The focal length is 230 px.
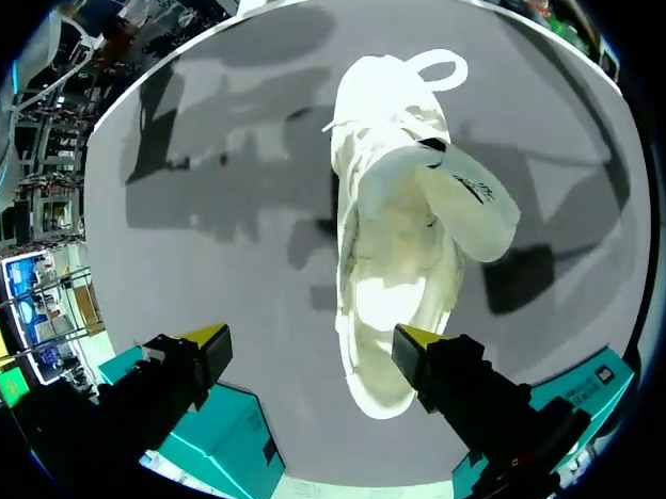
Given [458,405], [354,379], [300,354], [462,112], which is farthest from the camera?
[300,354]

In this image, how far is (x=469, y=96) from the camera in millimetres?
174

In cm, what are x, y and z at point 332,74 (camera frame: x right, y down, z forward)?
(0.2, -19.6, 19.7)

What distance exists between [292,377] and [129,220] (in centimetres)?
39.9

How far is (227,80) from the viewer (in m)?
0.218

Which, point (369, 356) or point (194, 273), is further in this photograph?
point (194, 273)

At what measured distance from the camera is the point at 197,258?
26.6 cm

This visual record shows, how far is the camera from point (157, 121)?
0.817 feet

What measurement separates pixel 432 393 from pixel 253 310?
0.780ft

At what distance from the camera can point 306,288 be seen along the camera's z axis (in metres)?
0.242

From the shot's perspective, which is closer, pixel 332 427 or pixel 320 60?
pixel 320 60

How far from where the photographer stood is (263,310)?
258 millimetres

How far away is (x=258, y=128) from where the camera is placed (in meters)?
0.222

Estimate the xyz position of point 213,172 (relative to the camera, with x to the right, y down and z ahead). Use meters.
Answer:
(-0.147, -0.096, 0.241)

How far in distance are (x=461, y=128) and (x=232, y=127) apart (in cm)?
26.4

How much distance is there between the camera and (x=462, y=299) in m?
0.213

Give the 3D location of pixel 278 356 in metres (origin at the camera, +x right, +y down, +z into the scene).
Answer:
(-0.071, 0.141, 0.267)

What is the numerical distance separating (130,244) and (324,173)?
15.29 inches

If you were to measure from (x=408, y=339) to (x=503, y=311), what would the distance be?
0.669 feet

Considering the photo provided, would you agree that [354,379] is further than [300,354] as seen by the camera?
No

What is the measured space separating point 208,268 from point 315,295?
0.148 metres

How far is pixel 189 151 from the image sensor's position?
244mm

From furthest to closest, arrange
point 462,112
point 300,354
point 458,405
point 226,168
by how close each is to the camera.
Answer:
point 300,354
point 226,168
point 462,112
point 458,405
